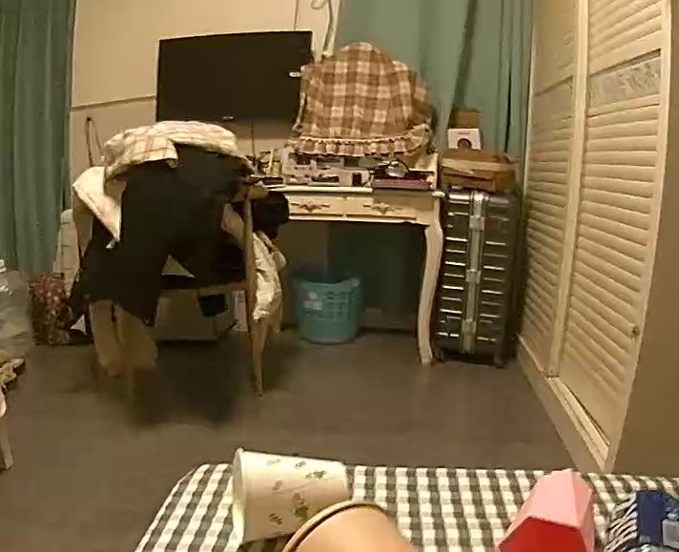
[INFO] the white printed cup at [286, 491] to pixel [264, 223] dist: 1.64 metres
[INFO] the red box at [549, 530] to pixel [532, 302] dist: 2.09 metres
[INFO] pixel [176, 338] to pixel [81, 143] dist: 1.27 metres
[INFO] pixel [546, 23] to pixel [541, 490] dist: 2.36 metres
